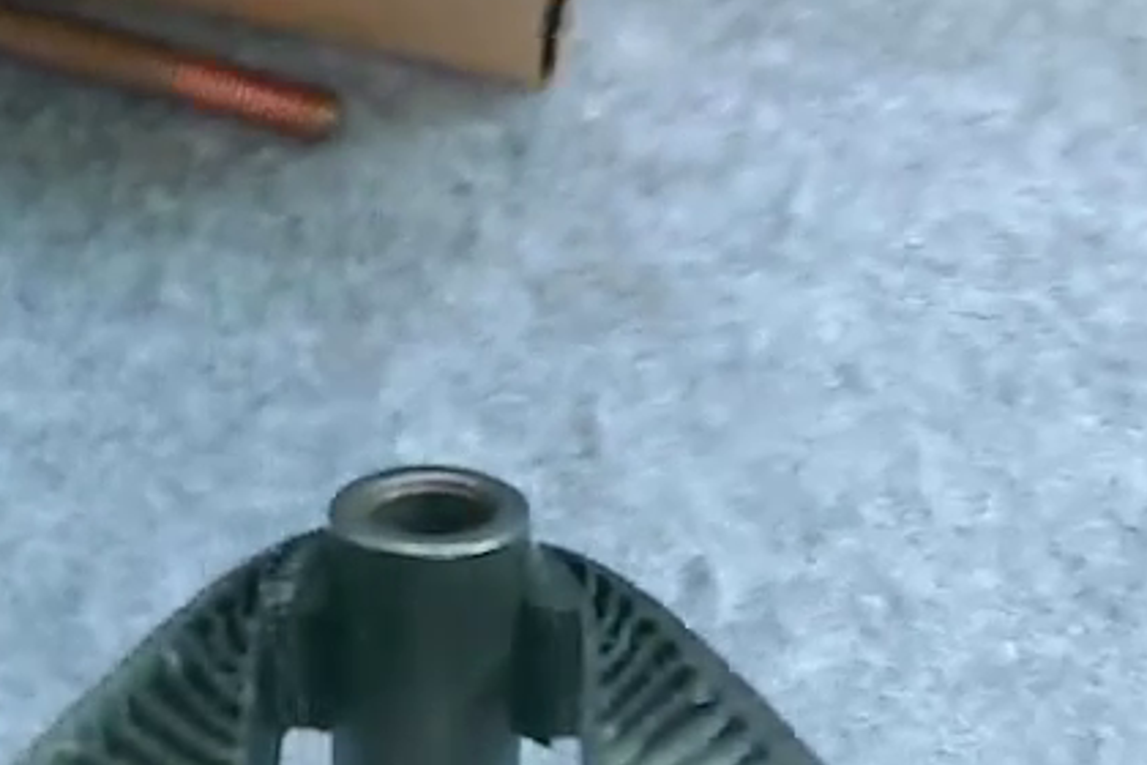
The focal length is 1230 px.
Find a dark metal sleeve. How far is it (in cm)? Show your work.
Pixel: (424, 711)
Endpoints: (331, 674), (512, 674)
Span in the image = 512 - 331 = 181 px
Physical span ≈ 1.7 cm
Distance = focal length × physical span / span in the image = 1230 × 1.7 / 181 = 11.6 cm
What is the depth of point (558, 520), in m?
0.198
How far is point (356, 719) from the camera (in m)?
0.115
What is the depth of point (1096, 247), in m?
0.212
